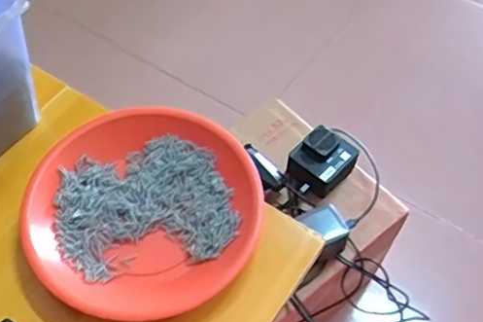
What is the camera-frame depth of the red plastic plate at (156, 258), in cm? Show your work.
Edge pixels: (20, 213), (263, 213)
Real size across the line of sight ~ 20.3 cm
Size in pixels = 263 - 20 = 243 px
Focal length ~ 560 px
Depth = focal length * real size / size in pixels = 560 * 20.3 / 243 = 46.8 cm
